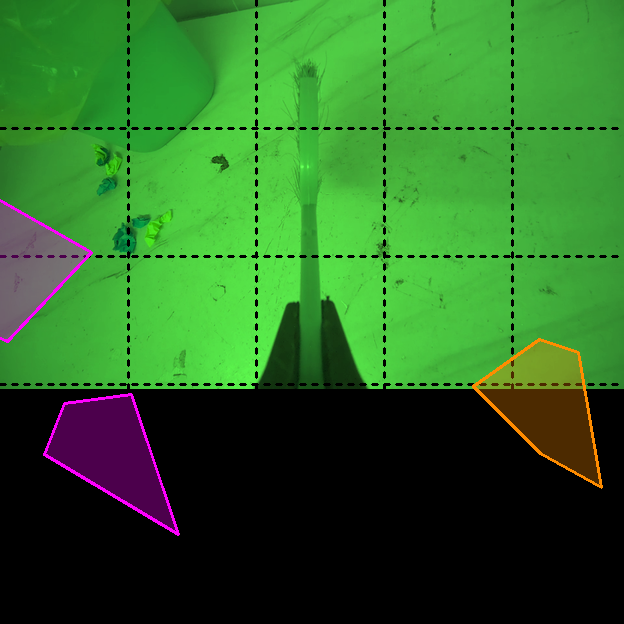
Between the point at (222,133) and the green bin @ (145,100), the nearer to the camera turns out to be the green bin @ (145,100).
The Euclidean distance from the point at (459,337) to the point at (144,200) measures forty-five centimetres.
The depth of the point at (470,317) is twenty-two centimetres.
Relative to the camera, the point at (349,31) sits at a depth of thirty-four centimetres.
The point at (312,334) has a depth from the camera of seven centimetres.
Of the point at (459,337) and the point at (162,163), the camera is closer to the point at (459,337).
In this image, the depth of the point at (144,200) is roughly thirty-four centimetres.
